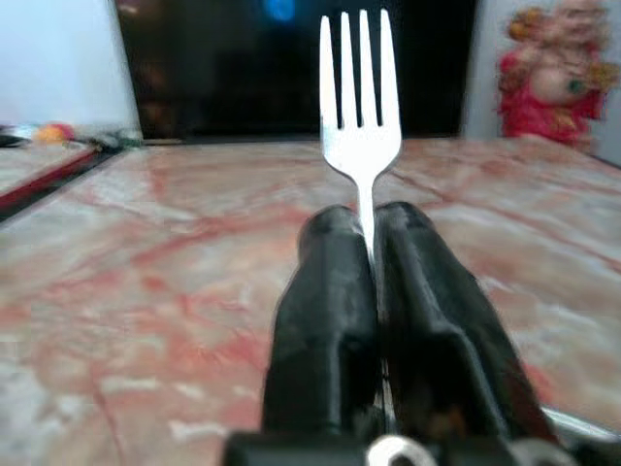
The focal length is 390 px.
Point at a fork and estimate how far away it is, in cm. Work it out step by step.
Pixel: (361, 152)
Endpoints: (322, 143), (401, 136)
Size in the image = √((401 − 322)² + (143 − 136)²) = 79 px
True size ≈ 2.3 cm
Distance from the camera = focal length × true size ÷ size in the image = 390 × 2.3 ÷ 79 = 11.4 cm
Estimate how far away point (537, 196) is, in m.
0.52
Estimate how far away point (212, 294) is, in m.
0.34
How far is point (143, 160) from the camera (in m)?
0.80
